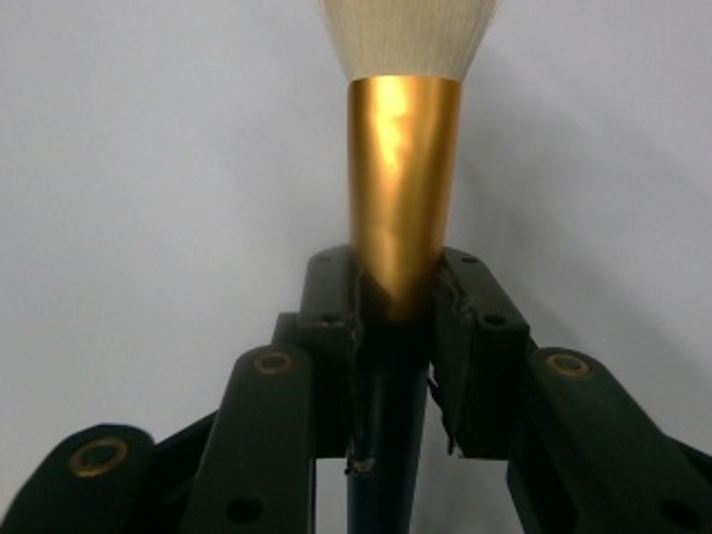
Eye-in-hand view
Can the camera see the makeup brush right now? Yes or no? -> Yes.
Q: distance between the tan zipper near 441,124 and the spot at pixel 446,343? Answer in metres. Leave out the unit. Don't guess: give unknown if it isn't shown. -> unknown
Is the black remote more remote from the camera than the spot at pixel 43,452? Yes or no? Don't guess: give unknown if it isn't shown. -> unknown
